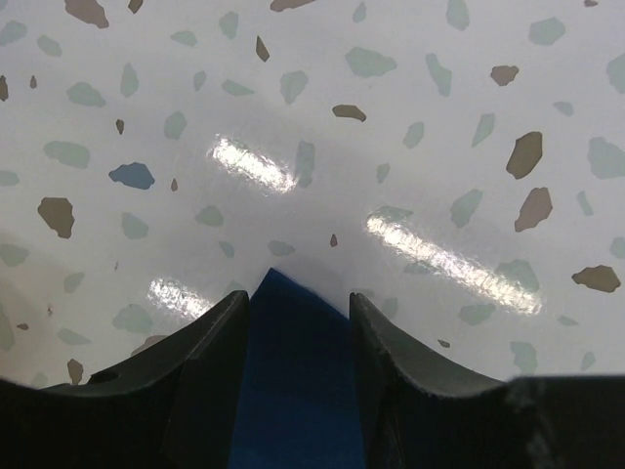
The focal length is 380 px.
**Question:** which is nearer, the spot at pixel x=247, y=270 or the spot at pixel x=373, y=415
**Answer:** spot at pixel x=373, y=415

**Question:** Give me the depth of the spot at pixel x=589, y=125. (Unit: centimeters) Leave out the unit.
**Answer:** 15.4

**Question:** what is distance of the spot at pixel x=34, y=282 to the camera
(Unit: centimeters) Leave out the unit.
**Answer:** 16.8

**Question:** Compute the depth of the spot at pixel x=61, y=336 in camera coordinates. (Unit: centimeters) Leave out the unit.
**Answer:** 17.0

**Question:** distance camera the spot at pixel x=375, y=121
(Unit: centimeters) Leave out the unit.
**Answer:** 15.8

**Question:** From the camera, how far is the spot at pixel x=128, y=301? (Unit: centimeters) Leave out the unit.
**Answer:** 16.7

